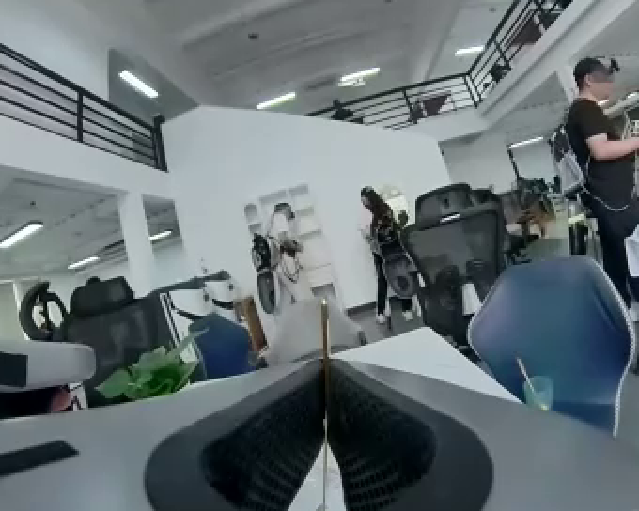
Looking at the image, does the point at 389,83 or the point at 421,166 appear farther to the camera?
the point at 389,83

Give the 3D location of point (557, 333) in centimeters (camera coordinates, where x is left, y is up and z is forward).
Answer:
(-60.9, -21.6, 59.3)

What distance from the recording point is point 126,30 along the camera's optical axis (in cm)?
336.6

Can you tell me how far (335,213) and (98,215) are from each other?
12.502ft

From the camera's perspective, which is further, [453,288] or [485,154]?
[485,154]

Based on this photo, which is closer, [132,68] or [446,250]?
[446,250]

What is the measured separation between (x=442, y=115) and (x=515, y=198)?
2193 millimetres

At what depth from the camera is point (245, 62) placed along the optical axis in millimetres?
5714

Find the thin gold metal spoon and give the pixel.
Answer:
[327, 337]

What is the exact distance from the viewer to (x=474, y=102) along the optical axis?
4475 mm

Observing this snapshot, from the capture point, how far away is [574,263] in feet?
1.91

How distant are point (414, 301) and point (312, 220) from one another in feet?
5.19

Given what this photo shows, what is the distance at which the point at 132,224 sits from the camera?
3.13 metres

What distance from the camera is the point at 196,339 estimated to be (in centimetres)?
145.9

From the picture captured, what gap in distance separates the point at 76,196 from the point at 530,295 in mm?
4661

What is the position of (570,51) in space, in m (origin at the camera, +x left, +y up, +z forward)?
(-2.820, 2.220, 2.016)

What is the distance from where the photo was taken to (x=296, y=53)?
5782 millimetres

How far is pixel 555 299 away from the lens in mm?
613
